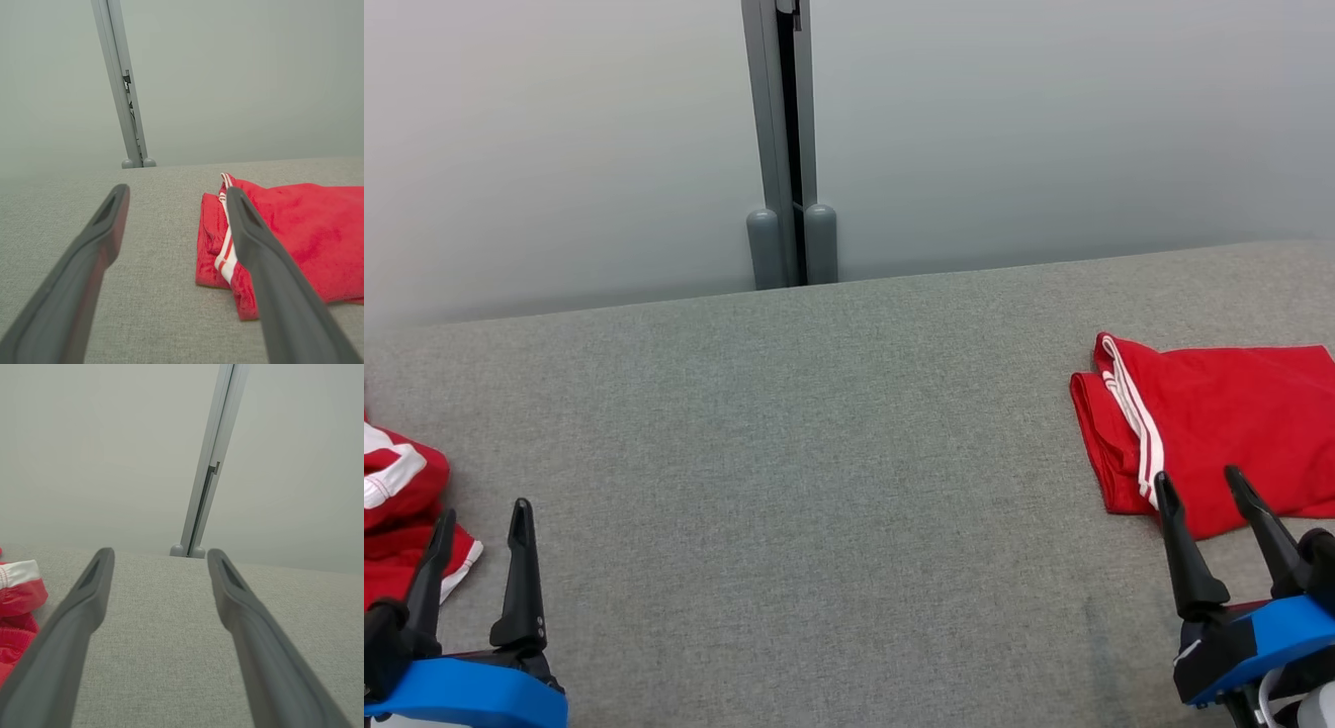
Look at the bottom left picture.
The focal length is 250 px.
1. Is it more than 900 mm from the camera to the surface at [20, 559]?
No
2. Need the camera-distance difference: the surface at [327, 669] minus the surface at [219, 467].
Approx. -412 mm
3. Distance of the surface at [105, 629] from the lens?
Approx. 266 mm
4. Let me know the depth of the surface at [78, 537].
Approx. 728 mm
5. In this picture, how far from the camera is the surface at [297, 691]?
Approx. 55 mm
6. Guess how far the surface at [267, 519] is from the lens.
Approx. 779 mm
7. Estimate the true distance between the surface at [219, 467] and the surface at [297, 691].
Approx. 683 mm
